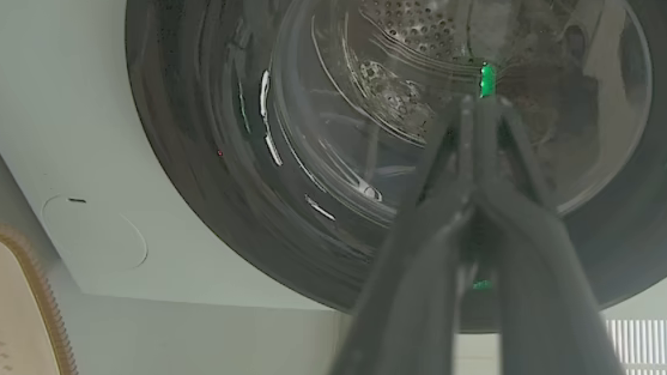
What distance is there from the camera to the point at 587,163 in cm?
49.3

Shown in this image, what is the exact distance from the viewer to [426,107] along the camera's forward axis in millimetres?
540

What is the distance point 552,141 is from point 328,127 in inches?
7.90

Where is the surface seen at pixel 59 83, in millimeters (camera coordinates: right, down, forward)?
(-244, -98, 598)

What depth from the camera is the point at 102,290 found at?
79.8 centimetres

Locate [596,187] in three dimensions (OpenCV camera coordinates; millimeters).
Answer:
(229, 5, 495)

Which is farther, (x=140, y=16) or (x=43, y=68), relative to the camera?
(x=43, y=68)

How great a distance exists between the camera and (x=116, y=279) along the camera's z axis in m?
0.777

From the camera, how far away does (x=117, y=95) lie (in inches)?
22.99

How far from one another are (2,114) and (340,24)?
36.7 centimetres

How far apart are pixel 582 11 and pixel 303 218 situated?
0.310 metres

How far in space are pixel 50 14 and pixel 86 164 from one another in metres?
0.165

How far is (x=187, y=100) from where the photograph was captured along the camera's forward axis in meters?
0.508

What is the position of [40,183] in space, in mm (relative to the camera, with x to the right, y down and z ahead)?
(-296, -9, 705)

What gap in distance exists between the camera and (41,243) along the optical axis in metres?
0.760

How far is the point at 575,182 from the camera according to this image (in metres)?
0.510

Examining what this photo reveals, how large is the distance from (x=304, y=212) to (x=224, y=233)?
70 millimetres

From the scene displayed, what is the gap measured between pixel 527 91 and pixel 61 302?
0.593m

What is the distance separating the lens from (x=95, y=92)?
59.2 centimetres
